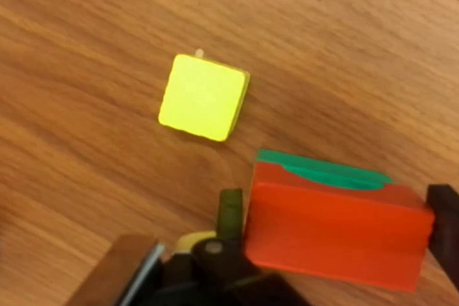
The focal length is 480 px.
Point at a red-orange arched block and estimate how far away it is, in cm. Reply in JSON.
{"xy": [324, 231], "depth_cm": 15.8}
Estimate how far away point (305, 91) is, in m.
0.220
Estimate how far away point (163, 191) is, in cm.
22.9
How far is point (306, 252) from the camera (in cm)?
16.0
